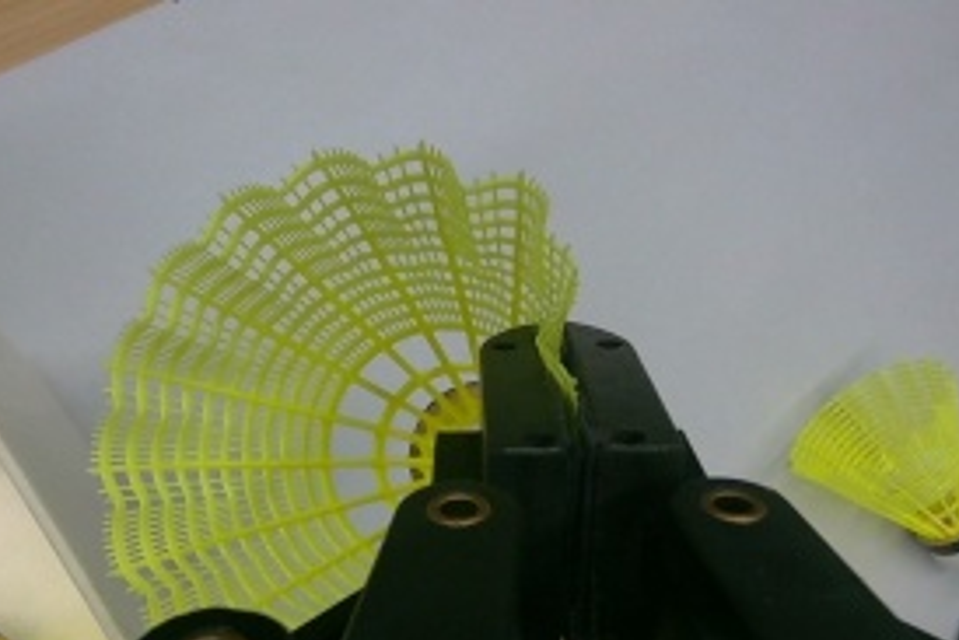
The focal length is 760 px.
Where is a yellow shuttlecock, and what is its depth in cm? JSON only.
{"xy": [911, 449], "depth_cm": 25.6}
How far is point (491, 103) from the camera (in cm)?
34.3
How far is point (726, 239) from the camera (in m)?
0.338
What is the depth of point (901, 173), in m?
0.370
